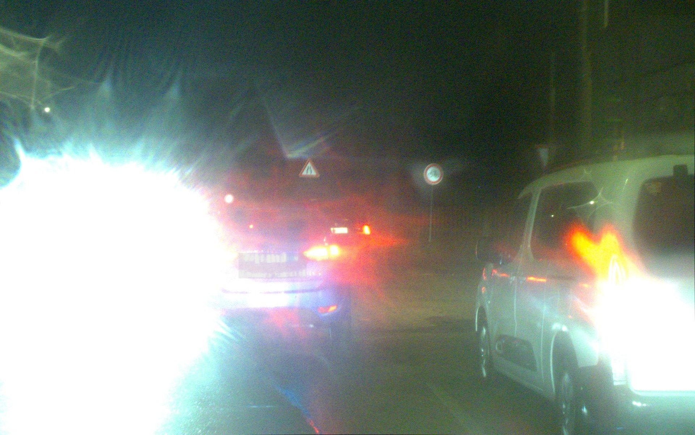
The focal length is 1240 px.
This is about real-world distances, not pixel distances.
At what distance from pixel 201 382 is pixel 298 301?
126 cm

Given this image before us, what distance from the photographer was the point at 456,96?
35762mm

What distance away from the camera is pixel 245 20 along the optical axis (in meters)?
43.4

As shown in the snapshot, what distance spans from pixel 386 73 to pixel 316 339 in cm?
2387

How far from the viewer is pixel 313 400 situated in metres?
12.4

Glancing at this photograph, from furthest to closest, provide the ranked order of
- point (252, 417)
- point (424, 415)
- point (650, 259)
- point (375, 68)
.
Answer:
point (375, 68)
point (252, 417)
point (424, 415)
point (650, 259)

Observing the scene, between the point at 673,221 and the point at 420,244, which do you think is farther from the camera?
the point at 420,244

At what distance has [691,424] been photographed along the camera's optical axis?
6.20 meters

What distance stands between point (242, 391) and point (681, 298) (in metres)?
6.77

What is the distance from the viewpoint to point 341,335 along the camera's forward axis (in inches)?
491

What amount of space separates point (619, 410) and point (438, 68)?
97.5ft

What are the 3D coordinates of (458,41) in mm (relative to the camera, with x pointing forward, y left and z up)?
(35715, -3266, 4894)

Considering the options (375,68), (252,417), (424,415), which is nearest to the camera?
(424,415)

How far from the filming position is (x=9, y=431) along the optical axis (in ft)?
30.7

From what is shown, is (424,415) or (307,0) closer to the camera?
(424,415)

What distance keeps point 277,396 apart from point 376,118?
31.0 meters

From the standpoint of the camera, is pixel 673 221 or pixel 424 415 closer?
pixel 673 221

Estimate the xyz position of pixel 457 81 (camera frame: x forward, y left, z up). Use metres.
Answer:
(35.84, -3.25, 3.77)

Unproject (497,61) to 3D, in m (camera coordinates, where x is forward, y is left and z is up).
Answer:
(35.86, -4.40, 4.36)

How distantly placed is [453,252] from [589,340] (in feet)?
98.3

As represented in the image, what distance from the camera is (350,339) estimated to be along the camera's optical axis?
12.6 m

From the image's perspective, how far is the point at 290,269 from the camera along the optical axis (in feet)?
41.1

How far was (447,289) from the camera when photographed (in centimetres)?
3602
